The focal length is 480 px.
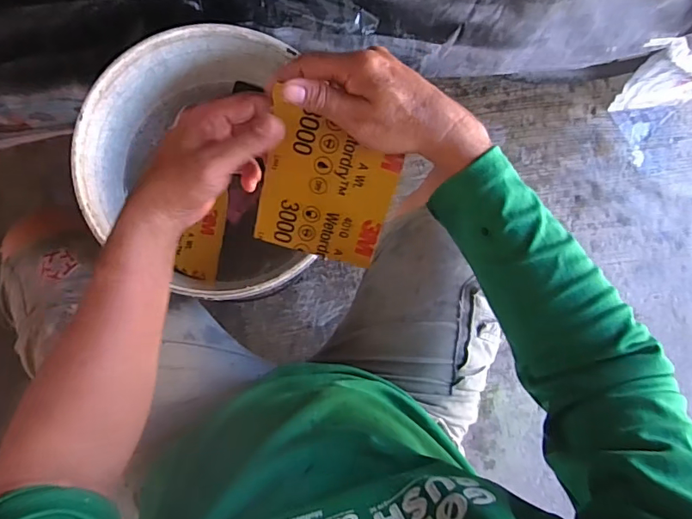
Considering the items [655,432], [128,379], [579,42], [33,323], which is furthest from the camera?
[579,42]

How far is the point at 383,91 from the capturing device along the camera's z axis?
1.139 feet

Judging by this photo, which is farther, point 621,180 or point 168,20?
point 621,180

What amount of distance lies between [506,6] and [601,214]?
575 mm

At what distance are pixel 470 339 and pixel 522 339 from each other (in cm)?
15.7

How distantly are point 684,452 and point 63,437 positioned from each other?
0.416 meters

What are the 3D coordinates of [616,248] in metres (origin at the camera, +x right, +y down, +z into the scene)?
(0.532, -0.021, 0.943)

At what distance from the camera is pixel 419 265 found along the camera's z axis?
0.578m

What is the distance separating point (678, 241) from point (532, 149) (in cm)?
35.1

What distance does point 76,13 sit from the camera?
510 millimetres

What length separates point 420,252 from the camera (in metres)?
0.580

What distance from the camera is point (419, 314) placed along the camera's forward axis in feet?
1.850

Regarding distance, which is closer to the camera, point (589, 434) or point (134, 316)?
point (589, 434)

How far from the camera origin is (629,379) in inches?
13.40

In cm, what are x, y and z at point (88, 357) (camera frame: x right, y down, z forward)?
(-19.7, 7.5, 36.7)

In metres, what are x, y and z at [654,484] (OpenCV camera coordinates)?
(0.175, 0.128, 0.273)

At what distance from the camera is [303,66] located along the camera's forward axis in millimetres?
369

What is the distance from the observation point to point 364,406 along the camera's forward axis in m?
0.445

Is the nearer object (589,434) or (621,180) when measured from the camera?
(589,434)

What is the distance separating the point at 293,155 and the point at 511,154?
63.6 cm

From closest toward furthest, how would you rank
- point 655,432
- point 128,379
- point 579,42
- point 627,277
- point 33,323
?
point 655,432
point 128,379
point 33,323
point 579,42
point 627,277

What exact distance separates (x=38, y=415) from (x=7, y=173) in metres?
0.631

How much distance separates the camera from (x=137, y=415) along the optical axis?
394mm
